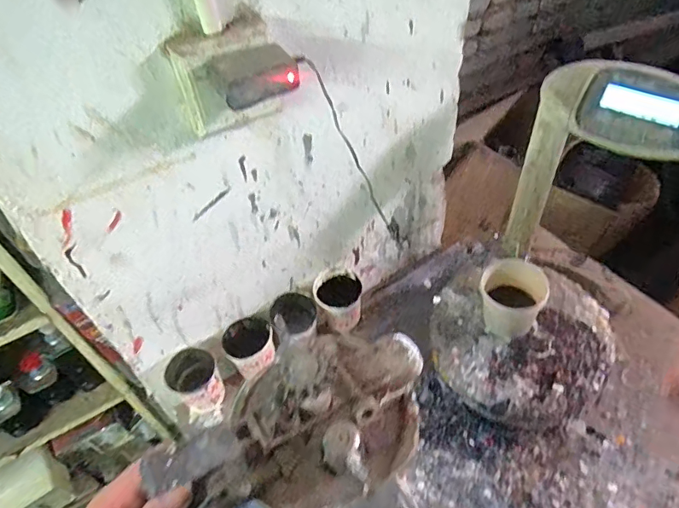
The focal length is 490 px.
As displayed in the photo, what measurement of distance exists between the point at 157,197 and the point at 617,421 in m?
0.635

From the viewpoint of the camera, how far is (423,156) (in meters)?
0.668

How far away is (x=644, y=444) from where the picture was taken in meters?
0.620

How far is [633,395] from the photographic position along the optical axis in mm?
657

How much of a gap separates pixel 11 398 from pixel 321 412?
106.7 cm

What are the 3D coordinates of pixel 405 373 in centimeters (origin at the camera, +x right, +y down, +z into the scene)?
(4.2, 7.6, 30.8)

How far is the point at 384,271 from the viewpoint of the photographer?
808 mm

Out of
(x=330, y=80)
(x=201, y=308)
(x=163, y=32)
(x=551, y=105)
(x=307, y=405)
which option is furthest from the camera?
(x=201, y=308)

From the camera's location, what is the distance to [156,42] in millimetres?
406

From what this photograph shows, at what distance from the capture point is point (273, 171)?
22.14 inches

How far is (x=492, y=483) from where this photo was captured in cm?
59.3

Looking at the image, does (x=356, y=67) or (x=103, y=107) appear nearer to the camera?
(x=103, y=107)

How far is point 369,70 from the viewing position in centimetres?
53.2

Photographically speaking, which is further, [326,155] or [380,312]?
[380,312]

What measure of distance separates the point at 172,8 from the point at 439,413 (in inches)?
22.15

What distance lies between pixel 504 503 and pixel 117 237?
53.6cm

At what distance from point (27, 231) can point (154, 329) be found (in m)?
0.211

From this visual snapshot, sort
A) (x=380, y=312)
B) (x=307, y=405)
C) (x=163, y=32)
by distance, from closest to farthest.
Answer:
(x=307, y=405) < (x=163, y=32) < (x=380, y=312)

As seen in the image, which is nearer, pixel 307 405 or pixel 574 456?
pixel 307 405

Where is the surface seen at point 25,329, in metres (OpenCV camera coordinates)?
(-0.593, 0.142, 0.920)

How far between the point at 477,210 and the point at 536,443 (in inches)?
24.37

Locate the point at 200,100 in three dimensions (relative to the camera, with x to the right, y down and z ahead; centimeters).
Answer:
(-12.3, -13.7, 43.3)

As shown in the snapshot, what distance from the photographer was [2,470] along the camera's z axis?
107.1 cm
